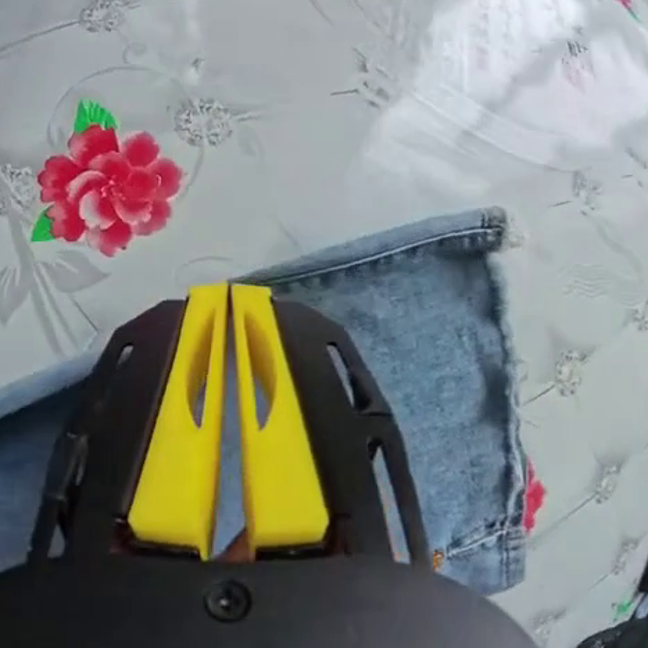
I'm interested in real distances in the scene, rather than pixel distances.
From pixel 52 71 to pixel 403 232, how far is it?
9.51 inches

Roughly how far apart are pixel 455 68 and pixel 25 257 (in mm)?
316

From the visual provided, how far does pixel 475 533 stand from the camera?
23.9cm

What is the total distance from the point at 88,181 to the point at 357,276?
0.16 m

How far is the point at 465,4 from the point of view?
260 millimetres

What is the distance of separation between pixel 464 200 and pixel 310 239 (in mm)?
109

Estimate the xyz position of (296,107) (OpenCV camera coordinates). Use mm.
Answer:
(-11, -129, 214)

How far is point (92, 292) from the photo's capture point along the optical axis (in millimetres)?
180

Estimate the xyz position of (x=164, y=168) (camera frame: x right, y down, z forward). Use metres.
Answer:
(-0.085, -0.087, 0.192)

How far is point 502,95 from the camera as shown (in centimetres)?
26.1

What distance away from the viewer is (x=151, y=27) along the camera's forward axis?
0.19m

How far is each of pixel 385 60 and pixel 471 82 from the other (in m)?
0.07

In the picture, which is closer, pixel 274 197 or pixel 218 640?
pixel 218 640

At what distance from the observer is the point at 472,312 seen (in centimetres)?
24.1

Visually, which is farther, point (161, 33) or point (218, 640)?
point (161, 33)

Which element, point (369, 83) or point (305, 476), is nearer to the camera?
point (305, 476)

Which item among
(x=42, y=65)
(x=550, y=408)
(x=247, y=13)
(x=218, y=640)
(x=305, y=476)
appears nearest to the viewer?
(x=218, y=640)

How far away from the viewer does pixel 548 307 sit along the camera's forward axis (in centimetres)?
26.1

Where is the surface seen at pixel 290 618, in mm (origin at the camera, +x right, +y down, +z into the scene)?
(-2, 40, 46)

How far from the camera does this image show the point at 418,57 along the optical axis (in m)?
0.24

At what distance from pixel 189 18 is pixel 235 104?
0.08 metres

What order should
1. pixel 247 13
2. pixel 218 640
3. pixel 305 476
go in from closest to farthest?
pixel 218 640
pixel 305 476
pixel 247 13

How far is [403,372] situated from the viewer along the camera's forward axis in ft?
0.74
